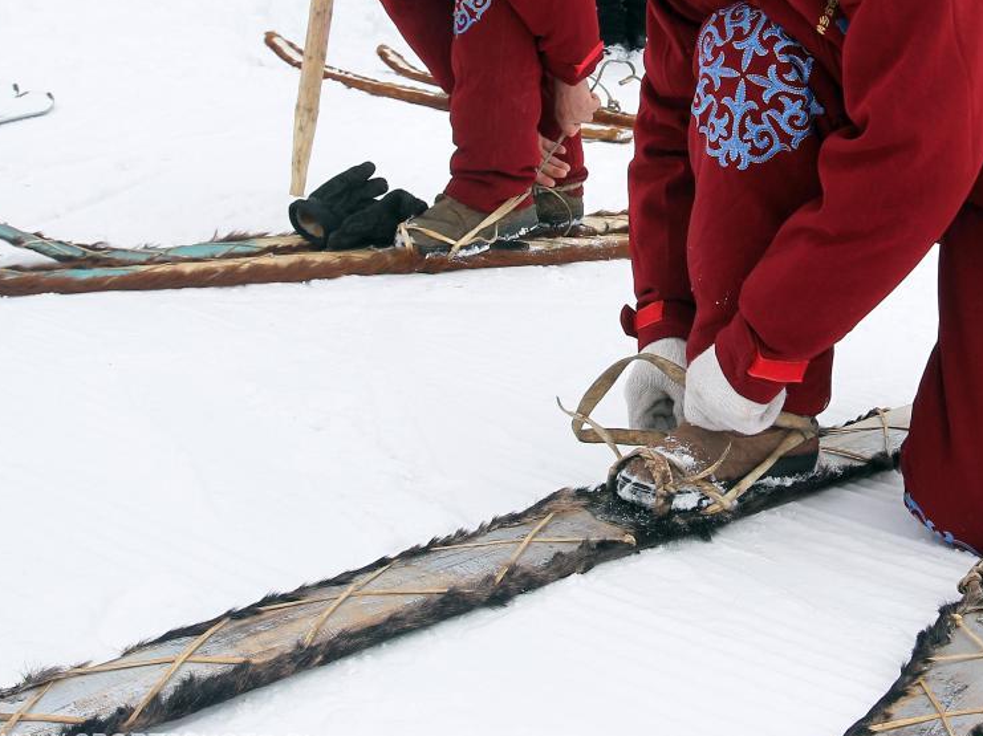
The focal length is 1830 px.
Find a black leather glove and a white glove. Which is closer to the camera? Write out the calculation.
Black leather glove: at (336, 203), depth ~ 360.2 cm
White glove: at (723, 401), depth ~ 245.8 cm
Comparison: 245.8 < 360.2
Closer: white glove
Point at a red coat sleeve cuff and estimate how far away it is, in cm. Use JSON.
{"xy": [755, 364], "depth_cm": 240.7}
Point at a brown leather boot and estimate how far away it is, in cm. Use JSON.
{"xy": [711, 463], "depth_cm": 254.4}
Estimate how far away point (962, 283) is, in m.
2.476
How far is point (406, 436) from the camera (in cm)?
273.9
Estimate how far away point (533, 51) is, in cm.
352.0
